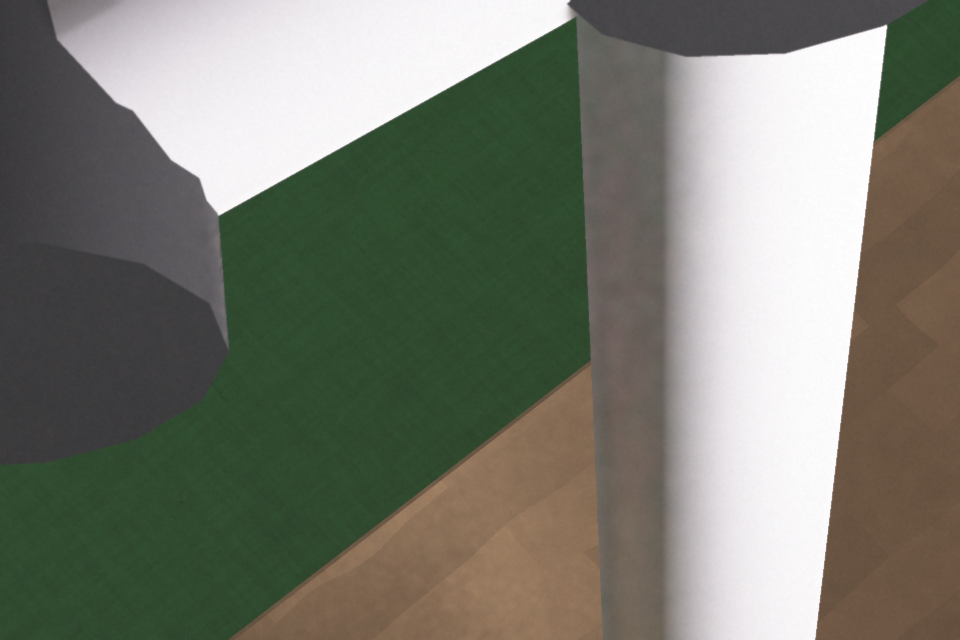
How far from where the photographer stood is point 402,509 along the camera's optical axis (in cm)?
106.3

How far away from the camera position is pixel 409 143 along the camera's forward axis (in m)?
2.018

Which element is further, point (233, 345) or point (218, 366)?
point (233, 345)

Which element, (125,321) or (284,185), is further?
(284,185)

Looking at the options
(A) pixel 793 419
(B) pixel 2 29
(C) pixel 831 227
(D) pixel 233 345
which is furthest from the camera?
(D) pixel 233 345

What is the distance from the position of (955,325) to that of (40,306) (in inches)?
28.96

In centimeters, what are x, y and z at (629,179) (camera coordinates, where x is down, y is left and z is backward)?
(-2.4, -2.5, -52.1)

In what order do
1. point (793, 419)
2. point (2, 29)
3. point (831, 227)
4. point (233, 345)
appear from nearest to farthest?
point (2, 29) → point (831, 227) → point (793, 419) → point (233, 345)

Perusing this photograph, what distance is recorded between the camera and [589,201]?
1.802 feet

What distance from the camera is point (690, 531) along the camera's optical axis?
0.634m

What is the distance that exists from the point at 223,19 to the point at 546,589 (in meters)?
0.646

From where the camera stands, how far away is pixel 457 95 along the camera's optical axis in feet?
6.691

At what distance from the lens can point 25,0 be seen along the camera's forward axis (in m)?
0.425

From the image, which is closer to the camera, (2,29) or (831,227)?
(2,29)

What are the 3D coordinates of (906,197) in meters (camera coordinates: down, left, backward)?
(-0.045, -0.157, -1.145)

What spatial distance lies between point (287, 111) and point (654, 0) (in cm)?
5.4

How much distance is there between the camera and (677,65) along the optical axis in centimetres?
48.1

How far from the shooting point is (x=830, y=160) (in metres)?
0.514

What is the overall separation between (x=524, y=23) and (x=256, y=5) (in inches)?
1.53

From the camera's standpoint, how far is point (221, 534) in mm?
1870

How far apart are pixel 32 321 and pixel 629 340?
0.173 meters

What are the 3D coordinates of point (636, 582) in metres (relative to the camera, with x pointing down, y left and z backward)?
(0.057, -0.034, -0.672)

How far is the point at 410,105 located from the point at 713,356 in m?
0.133
